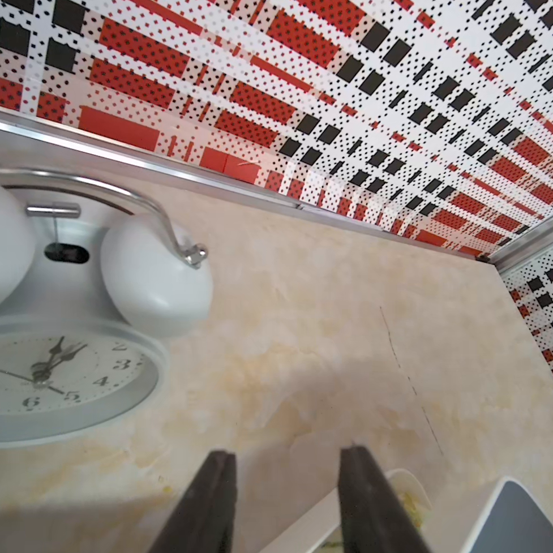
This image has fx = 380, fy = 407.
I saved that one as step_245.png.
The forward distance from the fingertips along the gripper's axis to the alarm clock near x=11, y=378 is 6.0 cm.
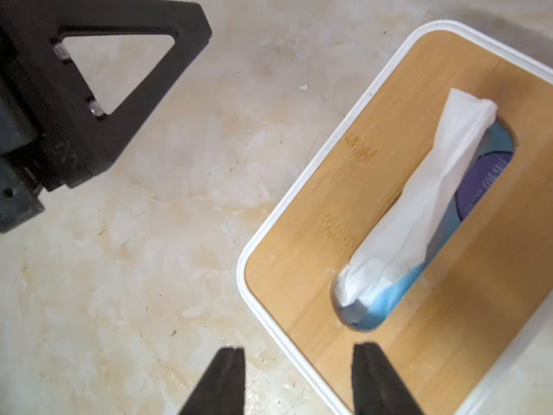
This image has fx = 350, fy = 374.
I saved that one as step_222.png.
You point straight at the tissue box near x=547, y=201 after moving 11.4 cm right and 0.8 cm up.
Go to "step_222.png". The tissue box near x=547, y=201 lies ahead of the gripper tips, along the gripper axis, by 7.4 cm.
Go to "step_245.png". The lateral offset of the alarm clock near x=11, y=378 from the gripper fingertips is 11.6 cm left.
